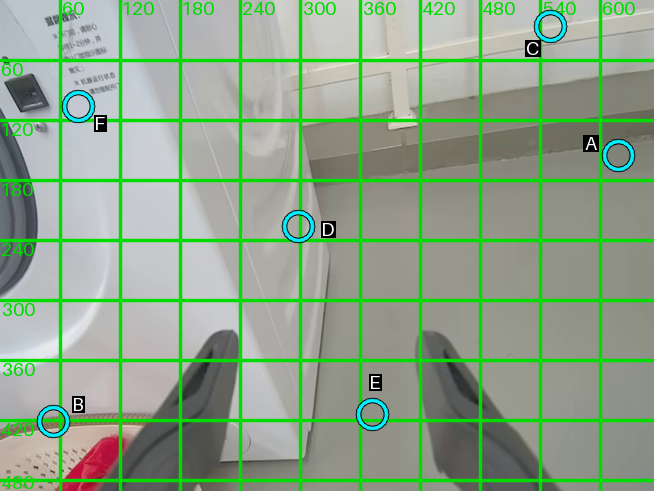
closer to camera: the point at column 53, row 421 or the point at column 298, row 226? the point at column 53, row 421
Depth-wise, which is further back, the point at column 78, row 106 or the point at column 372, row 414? the point at column 372, row 414
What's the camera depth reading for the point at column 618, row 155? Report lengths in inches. 43.4 inches
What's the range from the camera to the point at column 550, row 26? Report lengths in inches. 47.0 inches
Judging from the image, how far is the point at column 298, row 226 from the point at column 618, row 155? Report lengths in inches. 34.2 inches
